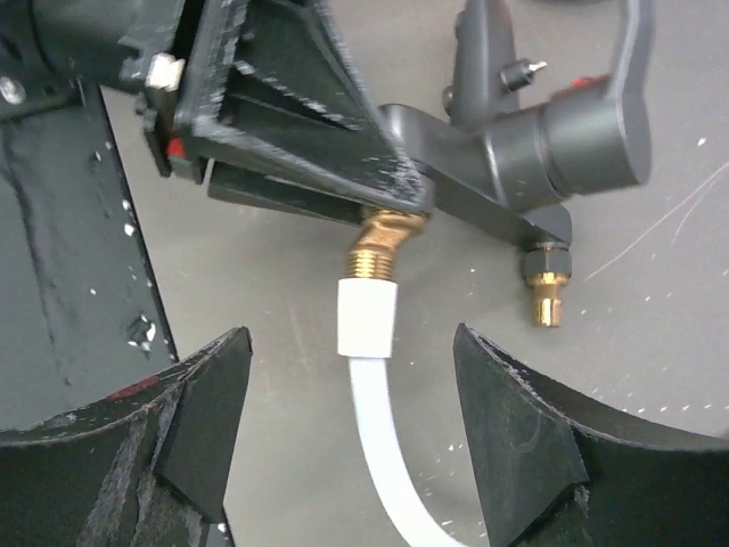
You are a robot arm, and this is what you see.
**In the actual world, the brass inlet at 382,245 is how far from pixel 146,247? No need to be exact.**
18 cm.

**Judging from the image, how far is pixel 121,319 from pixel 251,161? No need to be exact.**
18 cm.

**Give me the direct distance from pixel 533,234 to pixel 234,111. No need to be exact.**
19 cm.

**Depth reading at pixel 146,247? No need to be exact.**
28 cm.

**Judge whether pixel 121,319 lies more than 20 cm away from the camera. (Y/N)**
Y.

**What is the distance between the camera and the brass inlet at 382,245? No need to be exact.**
17 cm.

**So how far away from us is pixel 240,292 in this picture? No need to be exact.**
28 cm.

